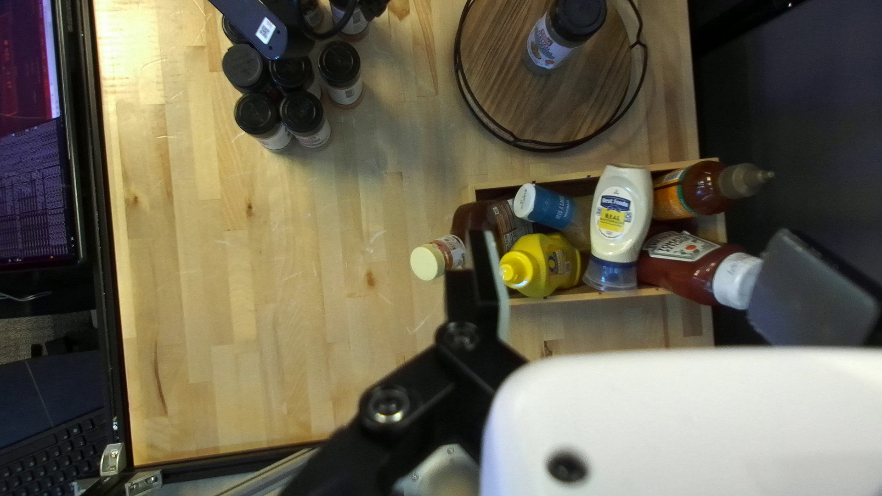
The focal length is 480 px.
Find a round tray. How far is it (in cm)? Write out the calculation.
Pixel: (549, 110)
Endpoints: (456, 75), (644, 75)
Size in pixels = 644 − 456 = 188 px
True size ≈ 25.2 cm
Distance = focal length × true size ÷ size in pixels = 480 × 25.2 ÷ 188 = 64.3 cm
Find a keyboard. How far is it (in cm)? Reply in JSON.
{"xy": [56, 459], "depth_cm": 74.6}
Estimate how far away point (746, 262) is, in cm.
42.9
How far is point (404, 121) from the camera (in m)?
0.623
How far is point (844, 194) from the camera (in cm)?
63.9
